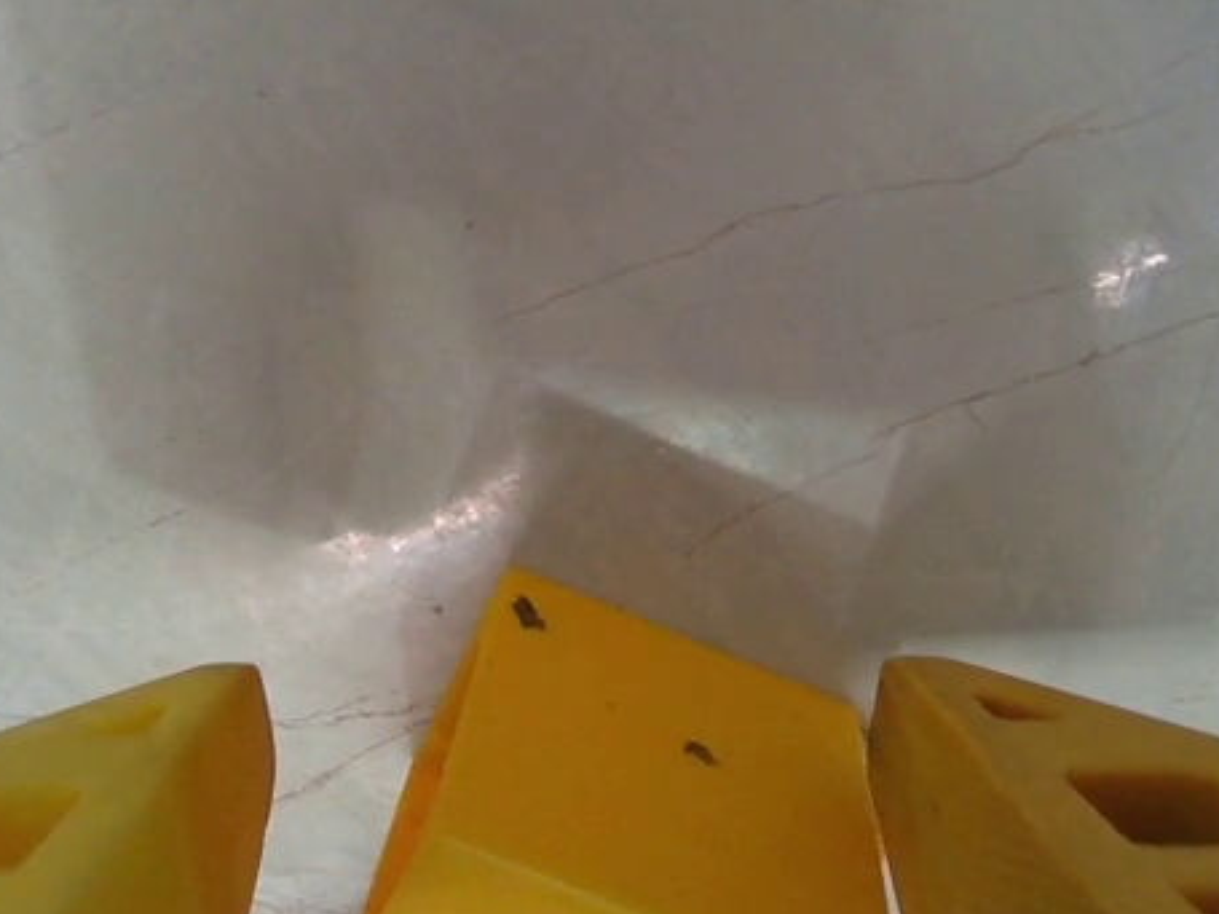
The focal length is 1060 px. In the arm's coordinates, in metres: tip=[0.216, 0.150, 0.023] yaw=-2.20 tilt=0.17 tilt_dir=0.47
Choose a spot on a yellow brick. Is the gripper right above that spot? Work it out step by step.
Yellow brick: at (630, 735)
Spot straight below the gripper: (566, 719)
Error right in the image: about 0.007 m
Error up in the image: about 0.001 m
Image right, in the arm's axes = (cos(yaw), sin(yaw)) = (cos(-2.20), sin(-2.20)) = (-0.589, -0.808)
Image up, in the arm's axes = (-sin(yaw), cos(yaw)) = (0.808, -0.589)
Move = error right * image right + error up * image up = 0.007 * (-0.589, -0.808) + 0.001 * (0.808, -0.589) = (-0.003, -0.006) m
Goal = tip + move = (0.216, 0.150) + (-0.003, -0.006) = (0.213, 0.144) m
Length of the move = sqrt((-0.003)^2 + (-0.006)^2) = 0.007 m
Lined up (within 0.02 m)? 0.007 < 0.02, so yes
